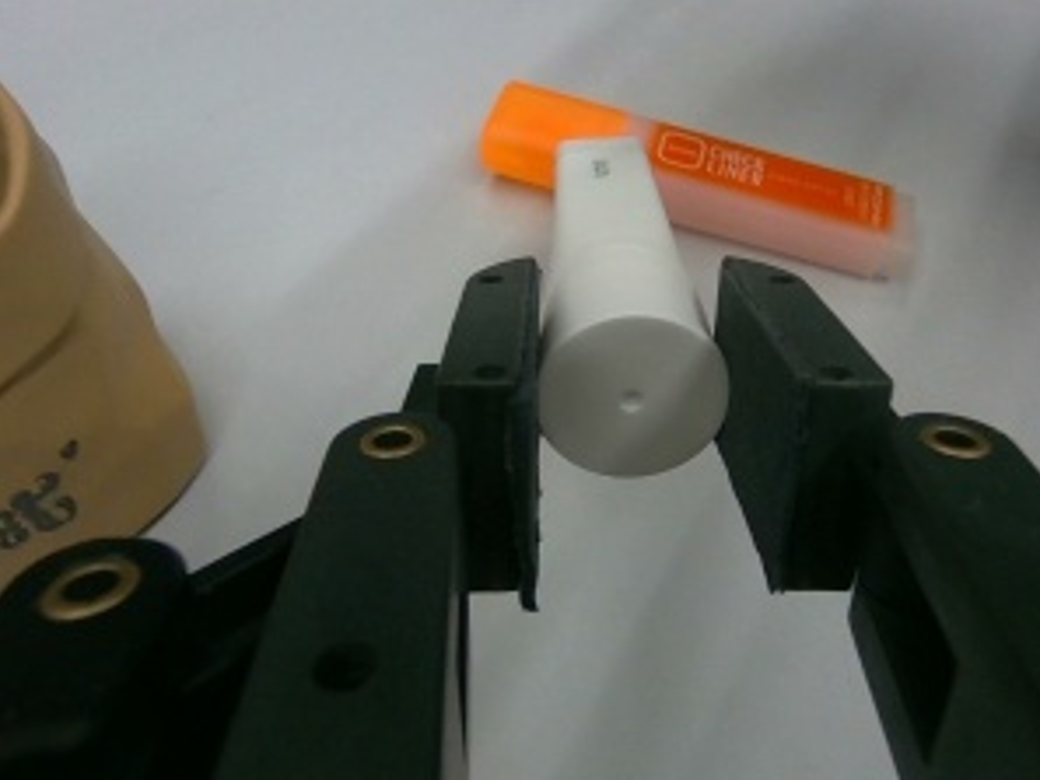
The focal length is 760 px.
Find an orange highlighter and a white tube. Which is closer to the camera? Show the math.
Orange highlighter: at (747, 194), depth: about 19.6 cm
White tube: at (632, 376), depth: about 8.7 cm
Comparison: 8.7 < 19.6
Answer: white tube
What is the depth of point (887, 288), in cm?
20.2
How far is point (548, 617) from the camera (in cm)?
15.3
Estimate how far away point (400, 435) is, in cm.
7.2
